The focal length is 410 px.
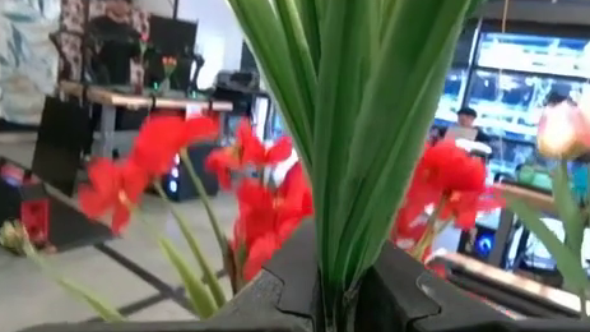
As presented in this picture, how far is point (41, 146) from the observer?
3458mm

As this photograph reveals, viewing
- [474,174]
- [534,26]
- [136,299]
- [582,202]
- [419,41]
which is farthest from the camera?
[534,26]

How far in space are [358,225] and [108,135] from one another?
10.926 feet

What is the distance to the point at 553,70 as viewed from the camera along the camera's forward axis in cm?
394.2

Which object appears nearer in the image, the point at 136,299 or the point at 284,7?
the point at 284,7

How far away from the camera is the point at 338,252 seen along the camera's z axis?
0.08 m

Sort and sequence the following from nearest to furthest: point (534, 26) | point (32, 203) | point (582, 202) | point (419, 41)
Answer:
1. point (419, 41)
2. point (582, 202)
3. point (32, 203)
4. point (534, 26)

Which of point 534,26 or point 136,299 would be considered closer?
point 136,299

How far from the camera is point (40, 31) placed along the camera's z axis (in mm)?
3757

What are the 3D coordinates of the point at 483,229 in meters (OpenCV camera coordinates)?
(1.131, 0.379, 2.462)

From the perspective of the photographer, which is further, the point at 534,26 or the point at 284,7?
the point at 534,26

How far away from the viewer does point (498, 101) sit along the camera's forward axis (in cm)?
408.6

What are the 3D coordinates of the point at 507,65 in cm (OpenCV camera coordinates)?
(214.1, -100.6, 412.2)

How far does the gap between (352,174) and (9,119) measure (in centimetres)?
461.3

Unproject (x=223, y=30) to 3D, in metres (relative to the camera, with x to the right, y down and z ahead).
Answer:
(-0.733, -1.396, 4.243)

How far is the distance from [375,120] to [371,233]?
0.87 inches

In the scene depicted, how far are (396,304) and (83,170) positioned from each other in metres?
3.73

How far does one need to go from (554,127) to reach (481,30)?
14.817 ft

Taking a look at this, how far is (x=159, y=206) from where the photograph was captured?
325.5cm

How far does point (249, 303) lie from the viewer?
2.49 inches

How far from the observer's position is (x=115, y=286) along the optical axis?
2097 millimetres

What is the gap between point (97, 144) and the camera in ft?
10.48
